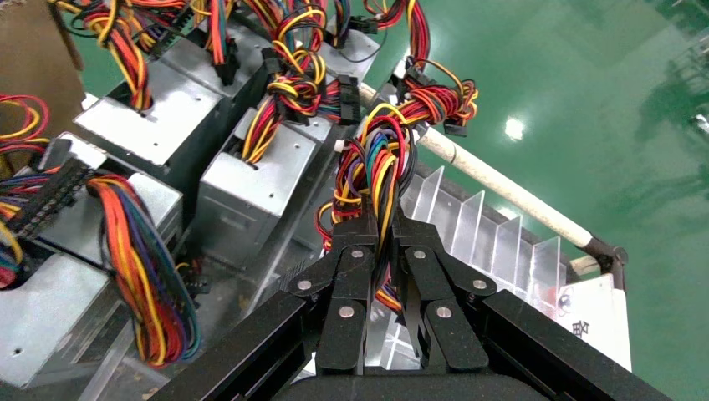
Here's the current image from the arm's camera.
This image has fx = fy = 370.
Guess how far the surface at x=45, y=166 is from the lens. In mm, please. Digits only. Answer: 202
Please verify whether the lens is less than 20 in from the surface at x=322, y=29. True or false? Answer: True.
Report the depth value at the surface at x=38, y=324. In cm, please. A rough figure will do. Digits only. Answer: 18
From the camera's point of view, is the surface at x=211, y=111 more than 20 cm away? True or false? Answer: True.
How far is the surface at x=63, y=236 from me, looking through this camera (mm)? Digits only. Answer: 200
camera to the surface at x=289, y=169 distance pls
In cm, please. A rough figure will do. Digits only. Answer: 28
